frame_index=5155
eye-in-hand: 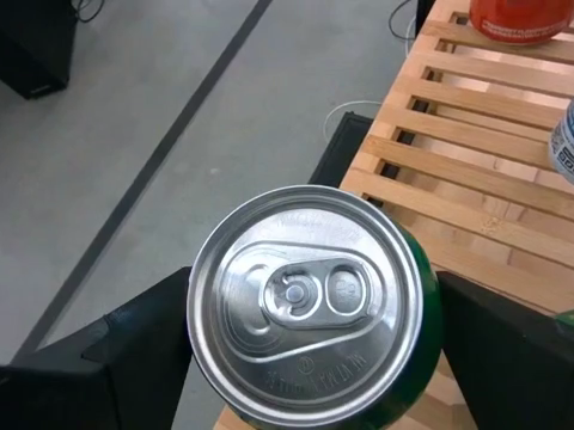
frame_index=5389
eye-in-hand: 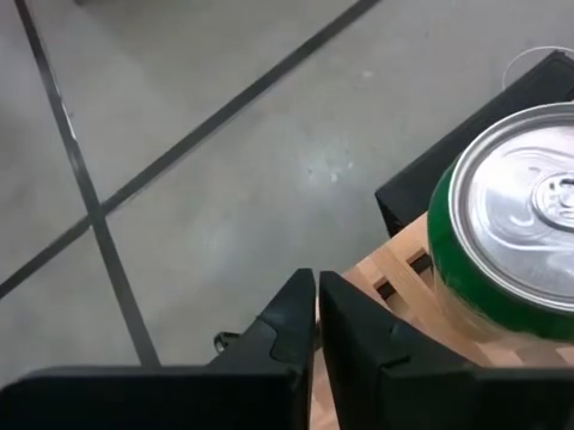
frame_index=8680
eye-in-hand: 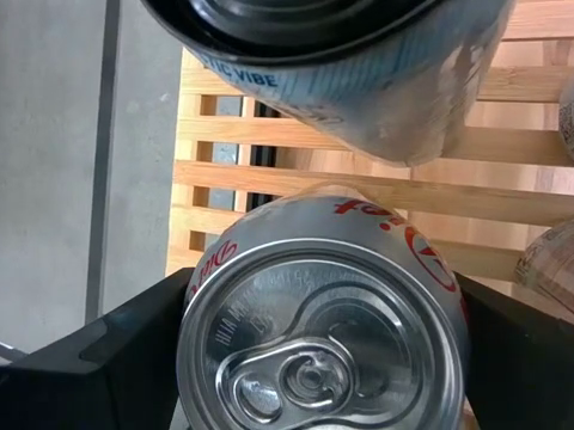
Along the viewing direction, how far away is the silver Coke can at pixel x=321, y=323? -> ~76 millimeters
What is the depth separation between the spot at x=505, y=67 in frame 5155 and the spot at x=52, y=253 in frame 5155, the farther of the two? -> ~1313 millimeters
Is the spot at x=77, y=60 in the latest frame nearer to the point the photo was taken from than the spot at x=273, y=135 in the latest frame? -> no
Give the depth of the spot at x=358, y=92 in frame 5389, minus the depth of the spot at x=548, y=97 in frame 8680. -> 1271 millimeters
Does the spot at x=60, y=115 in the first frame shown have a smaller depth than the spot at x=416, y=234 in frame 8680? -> no
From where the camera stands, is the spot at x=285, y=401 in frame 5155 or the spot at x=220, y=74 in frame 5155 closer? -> the spot at x=285, y=401 in frame 5155
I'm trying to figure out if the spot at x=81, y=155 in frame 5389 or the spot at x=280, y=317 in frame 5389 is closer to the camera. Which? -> the spot at x=280, y=317 in frame 5389
